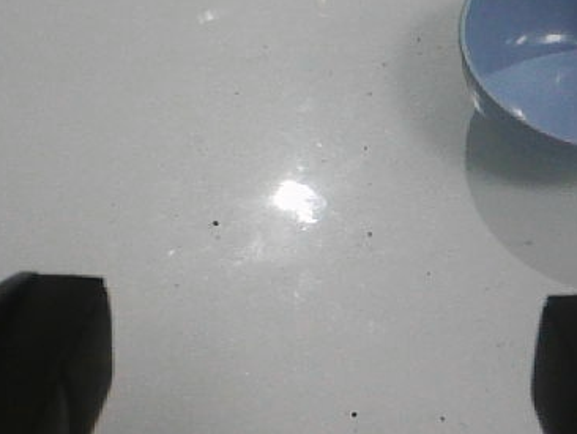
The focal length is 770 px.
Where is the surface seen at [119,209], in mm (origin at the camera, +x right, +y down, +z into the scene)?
(-86, -4, 402)

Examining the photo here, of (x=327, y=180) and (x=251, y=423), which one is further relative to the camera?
(x=327, y=180)

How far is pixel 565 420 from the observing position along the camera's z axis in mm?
95

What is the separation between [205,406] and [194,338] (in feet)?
0.104

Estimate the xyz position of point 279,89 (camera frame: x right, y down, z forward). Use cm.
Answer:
(-0.5, -7.2, 43.4)

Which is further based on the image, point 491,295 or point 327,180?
point 327,180

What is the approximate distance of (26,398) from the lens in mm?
87

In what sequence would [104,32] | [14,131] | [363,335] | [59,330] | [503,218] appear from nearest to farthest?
[59,330]
[363,335]
[503,218]
[14,131]
[104,32]

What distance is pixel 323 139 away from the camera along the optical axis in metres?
0.415

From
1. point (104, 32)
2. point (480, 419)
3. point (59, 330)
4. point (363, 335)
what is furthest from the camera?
point (104, 32)

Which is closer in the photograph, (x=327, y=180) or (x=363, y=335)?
(x=363, y=335)

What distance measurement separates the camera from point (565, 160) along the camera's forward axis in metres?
0.355

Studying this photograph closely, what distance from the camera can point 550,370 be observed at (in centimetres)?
10.1

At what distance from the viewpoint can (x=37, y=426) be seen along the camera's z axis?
84 mm

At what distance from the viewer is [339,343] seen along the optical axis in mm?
360

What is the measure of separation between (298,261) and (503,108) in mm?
122

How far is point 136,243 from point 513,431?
19.7 centimetres

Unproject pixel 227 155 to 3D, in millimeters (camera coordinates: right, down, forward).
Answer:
(-32, -33, 414)

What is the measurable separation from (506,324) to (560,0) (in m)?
0.187

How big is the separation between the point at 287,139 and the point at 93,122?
0.108 m

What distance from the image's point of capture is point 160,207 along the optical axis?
1.316 ft

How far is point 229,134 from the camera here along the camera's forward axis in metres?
0.421

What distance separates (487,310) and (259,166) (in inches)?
5.44
